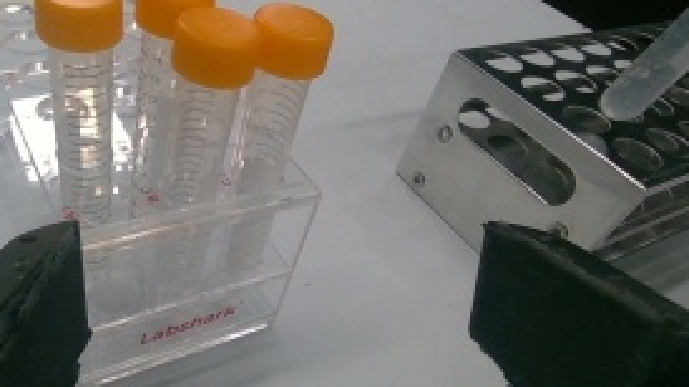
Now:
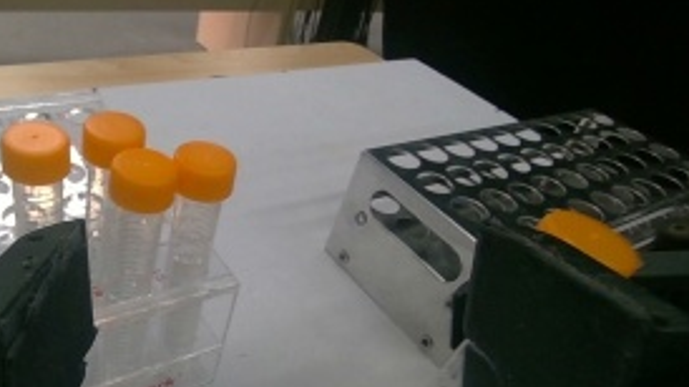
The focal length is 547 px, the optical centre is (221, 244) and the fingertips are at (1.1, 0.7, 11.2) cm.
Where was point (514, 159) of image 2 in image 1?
[632, 65]
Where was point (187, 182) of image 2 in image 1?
[271, 49]
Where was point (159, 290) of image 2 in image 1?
[225, 196]
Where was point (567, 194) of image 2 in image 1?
out of view
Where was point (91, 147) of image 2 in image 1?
[148, 9]
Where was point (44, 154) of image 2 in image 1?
[91, 10]
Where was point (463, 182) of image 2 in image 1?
[576, 88]
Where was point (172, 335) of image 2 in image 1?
[236, 254]
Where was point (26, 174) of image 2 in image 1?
[68, 37]
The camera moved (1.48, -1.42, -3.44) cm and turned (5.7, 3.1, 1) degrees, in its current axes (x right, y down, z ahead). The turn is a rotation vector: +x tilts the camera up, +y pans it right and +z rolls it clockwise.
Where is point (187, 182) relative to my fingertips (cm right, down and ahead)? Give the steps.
Match in image 1: (271, 49)
Lens distortion: small
Without the rotation = (271, 49) rotated by (-5.7, -3.1, -1) degrees = (237, 108)
Parallax in y = 108 - 182 = -74 px
Pixels from centre = 108 - 244 = -136 px
Depth = (focal length × move down - pixels from centre × move ahead) / parallax = (547 × (-1.42) - (-136) × (-3.44)) / (-74) = (-776.74 - 467.84) / (-74) = -1244.58 / (-74) = 16.8 cm
Right of the camera = (x - centre x) × depth / focal length = (187 - 221) × 16.8 / 547 = -1.0 cm
Down from the camera = (y - centre y) × depth / focal length = (182 - 244) × 16.8 / 547 = -1.9 cm
From the fingertips = (right, down, depth) - fingertips = (-1.0, -1.9, 16.8) - (1.1, 0.7, 11.2) = (-2.1, -2.6, 5.6) cm
Between the fingers? no
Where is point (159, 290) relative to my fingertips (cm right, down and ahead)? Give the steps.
Match in image 1: (225, 196)
Lens distortion: small
Without the rotation = (225, 196) rotated by (-5.7, -3.1, -1) degrees = (195, 251)
Parallax in y = 251 - 290 = -39 px
Pixels from centre = 251 - 244 = 7 px
Depth = (focal length × move down - pixels from centre × move ahead) / parallax = (547 × (-1.42) - 7 × (-3.44)) / (-39) = (-776.74 - (-24.08)) / (-39) = -752.66 / (-39) = 19.3 cm
Right of the camera = (x - centre x) × depth / focal length = (159 - 221) × 19.3 / 547 = -2.2 cm
Down from the camera = (y - centre y) × depth / focal length = (290 - 244) × 19.3 / 547 = 1.6 cm
From the fingertips = (right, down, depth) - fingertips = (-2.2, 1.6, 19.3) - (1.1, 0.7, 11.2) = (-3.3, 0.9, 8.1) cm
Between the fingers? no
